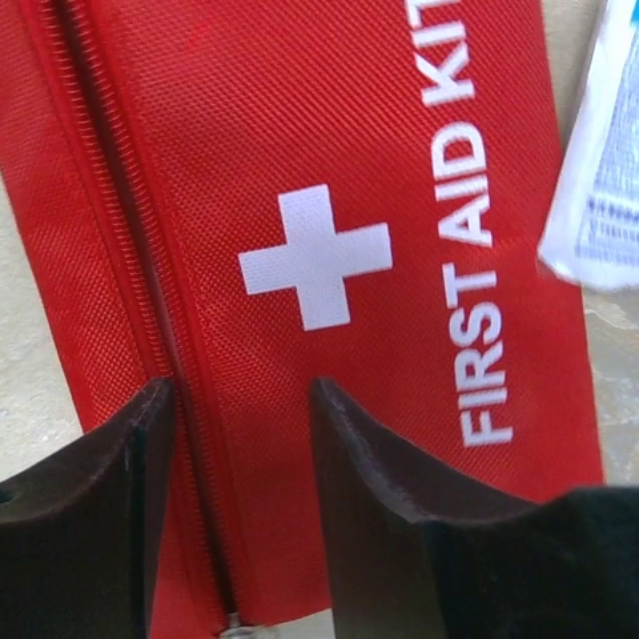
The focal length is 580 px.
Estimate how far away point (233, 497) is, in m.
0.157
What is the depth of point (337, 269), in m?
0.143
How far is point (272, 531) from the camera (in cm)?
15.9
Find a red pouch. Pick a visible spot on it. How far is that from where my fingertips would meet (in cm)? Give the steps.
Where the fingertips would meet: pixel (241, 388), depth ≈ 15.0 cm
Red pouch: pixel (277, 160), depth ≈ 13.6 cm
Forward = object depth - fingertip depth = 13.6 - 15.0 = -1.4 cm
Right of the fingertips ≈ 0.9 cm
Down from the fingertips ≈ -5.5 cm
Distance = √(forward² + right² + down²) = √((-1.4)² + 0.9² + (-5.5)²) = 5.7 cm
